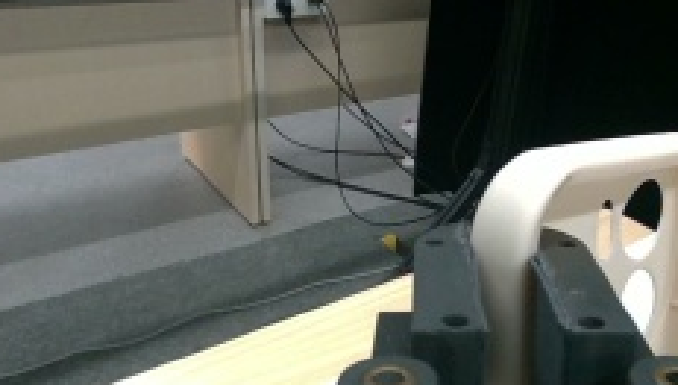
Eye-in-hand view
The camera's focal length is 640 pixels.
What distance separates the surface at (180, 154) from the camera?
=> approximately 232 cm
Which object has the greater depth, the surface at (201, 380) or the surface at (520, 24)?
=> the surface at (520, 24)
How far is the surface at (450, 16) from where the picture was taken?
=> approximately 147 cm
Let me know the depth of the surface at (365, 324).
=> approximately 53 cm
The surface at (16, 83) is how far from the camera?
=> approximately 147 cm
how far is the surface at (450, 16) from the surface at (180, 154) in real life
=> approximately 120 cm
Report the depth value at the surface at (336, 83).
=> approximately 180 cm
